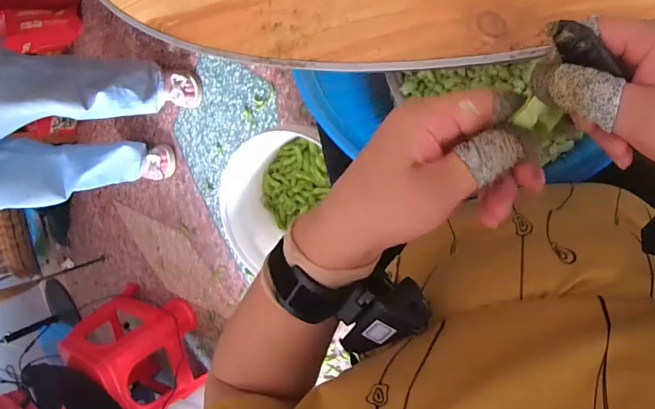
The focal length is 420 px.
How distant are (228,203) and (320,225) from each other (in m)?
0.617

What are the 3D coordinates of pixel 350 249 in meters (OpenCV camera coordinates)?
(0.012, 0.024, 0.230)

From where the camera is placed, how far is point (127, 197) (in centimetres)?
148.2

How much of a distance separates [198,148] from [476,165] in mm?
1208

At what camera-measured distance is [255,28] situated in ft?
0.959

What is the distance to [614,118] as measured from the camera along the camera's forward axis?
0.154 m

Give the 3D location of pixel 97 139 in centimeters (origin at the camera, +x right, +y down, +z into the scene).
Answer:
(-92.5, -19.8, 148.3)

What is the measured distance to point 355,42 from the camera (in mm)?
263

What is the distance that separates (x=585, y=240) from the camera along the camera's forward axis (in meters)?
0.252

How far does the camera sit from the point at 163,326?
1519 mm

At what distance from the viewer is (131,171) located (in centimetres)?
128.2

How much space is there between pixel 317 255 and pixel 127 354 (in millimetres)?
1353

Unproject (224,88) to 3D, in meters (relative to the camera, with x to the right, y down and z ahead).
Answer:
(-0.314, -0.325, 1.195)

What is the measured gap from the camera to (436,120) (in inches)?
7.91

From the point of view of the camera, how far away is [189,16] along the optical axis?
31.8 centimetres
